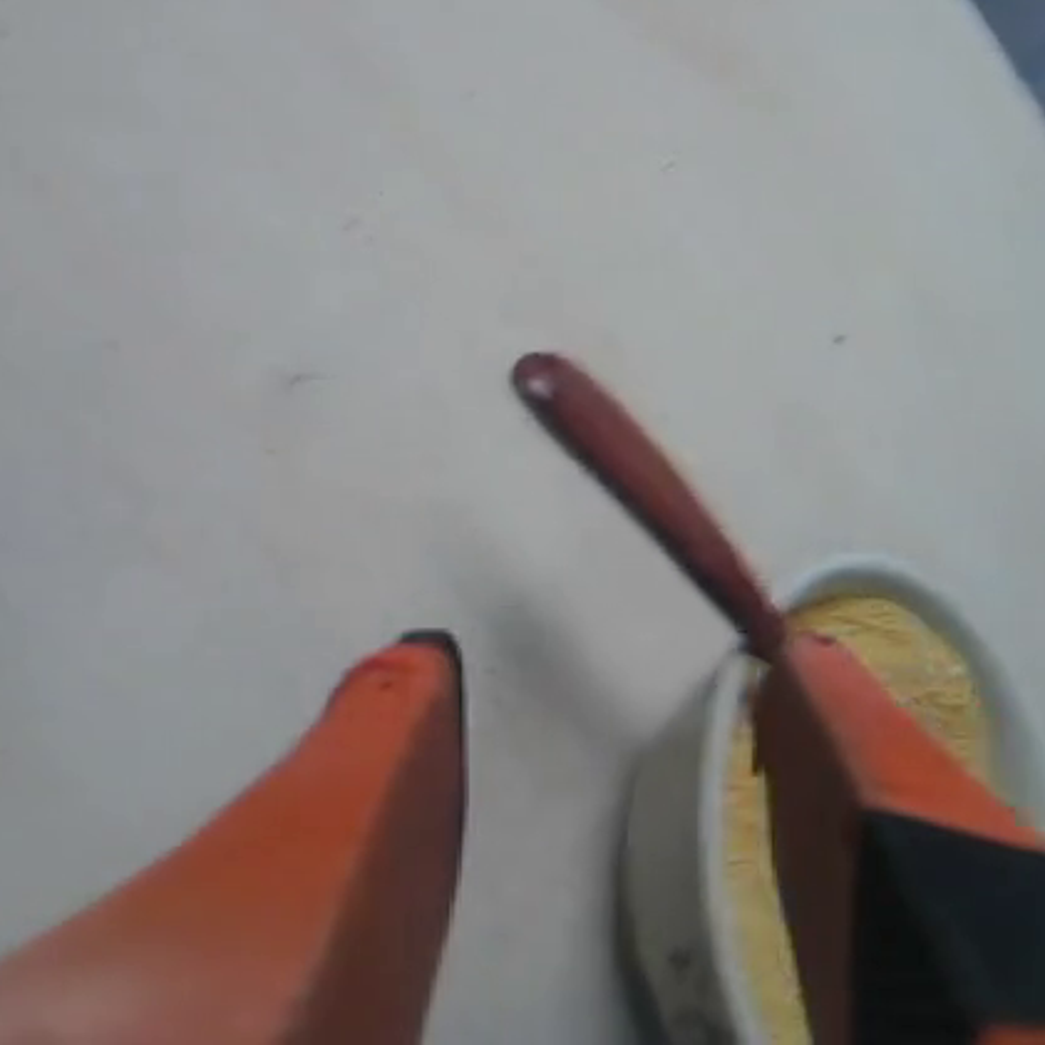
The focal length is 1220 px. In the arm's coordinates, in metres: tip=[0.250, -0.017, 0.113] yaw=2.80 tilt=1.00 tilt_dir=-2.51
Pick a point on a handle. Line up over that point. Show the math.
Handle: at (587, 423)
Where the gripper would land: (119, 807)
Offset right in the picture: about 0.049 m
Offset up in the picture: about 0.065 m
Picture right, in the arm's axes = (cos(yaw), sin(yaw)) = (cos(2.80), sin(2.80)) = (-0.942, 0.335)
Picture up, in the arm's axes = (-sin(yaw), cos(yaw)) = (-0.335, -0.942)
Move = offset right * picture right + offset up * picture up = 0.049 * (-0.942, 0.335) + 0.065 * (-0.335, -0.942) = (-0.068, -0.045) m
Target = tip + move = (0.250, -0.017) + (-0.068, -0.045) = (0.182, -0.062) m
Distance to move = sqrt((-0.068)^2 + (-0.045)^2) = 0.082 m
Lined up to begin with (within 0.02 m)? 0.082 >= 0.02, so no
